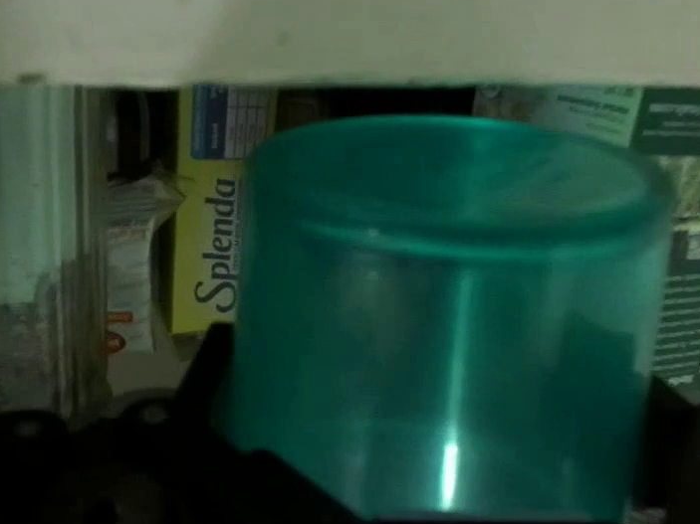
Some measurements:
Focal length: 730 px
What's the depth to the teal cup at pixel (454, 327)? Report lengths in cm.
It's roughly 11.6 cm from the lens.
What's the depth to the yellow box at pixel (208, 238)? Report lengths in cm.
It's roughly 34.3 cm from the lens.
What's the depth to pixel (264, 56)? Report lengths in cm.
It's roughly 10.7 cm from the lens.
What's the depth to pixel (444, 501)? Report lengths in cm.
It's roughly 12.3 cm from the lens.
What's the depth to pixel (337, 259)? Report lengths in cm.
It's roughly 11.5 cm from the lens.
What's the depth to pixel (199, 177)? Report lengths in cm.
It's roughly 33.0 cm from the lens.
